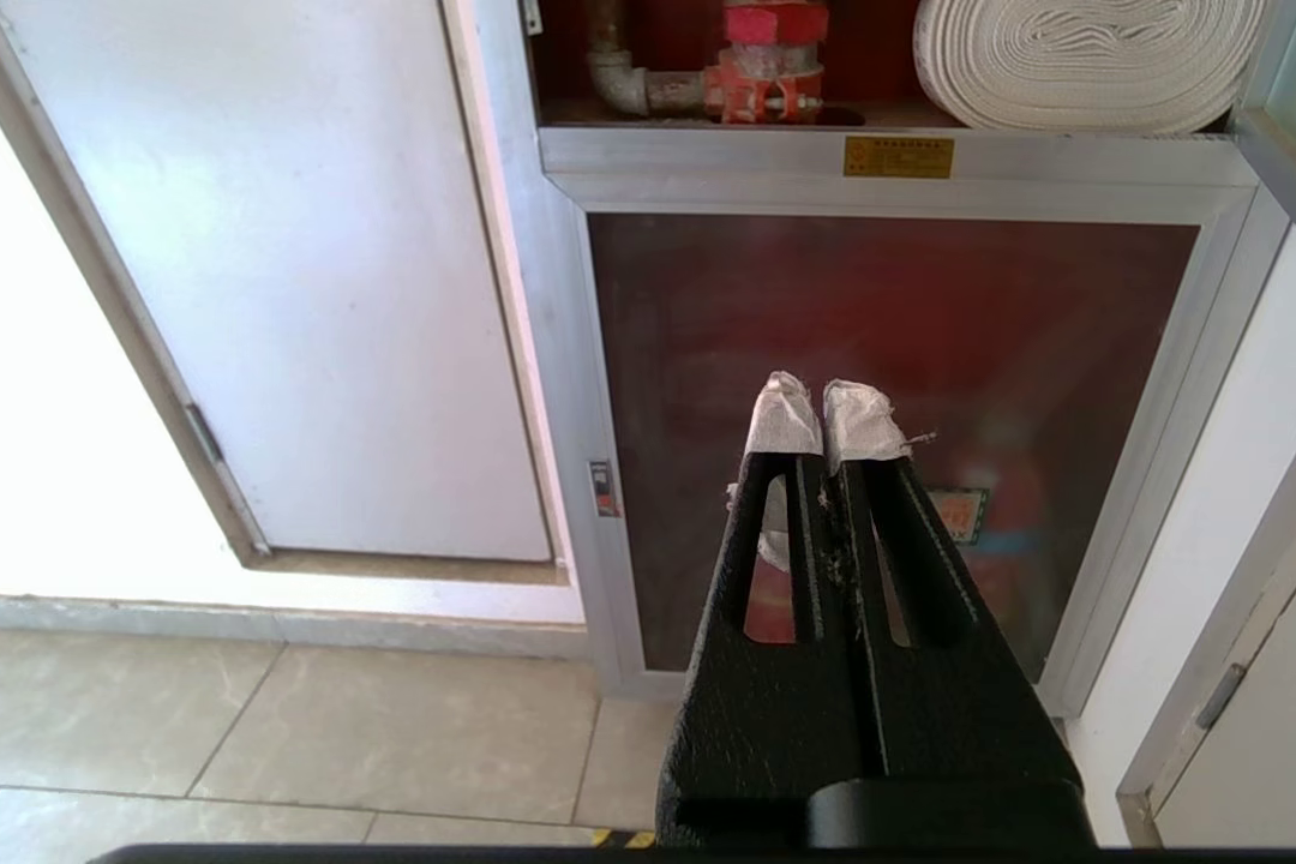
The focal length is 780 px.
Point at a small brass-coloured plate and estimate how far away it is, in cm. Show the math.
Pixel: (880, 157)
Edge pixels: (845, 155), (952, 158)
Apparent size = √((952 - 845)² + (158 - 155)²) = 107 px
Physical size ≈ 9.1 cm
Distance = focal length · physical size / apparent size = 780 · 9.1 / 107 = 66.3 cm
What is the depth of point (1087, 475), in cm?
86.1
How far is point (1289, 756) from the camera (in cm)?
73.7
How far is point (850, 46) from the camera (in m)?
0.768
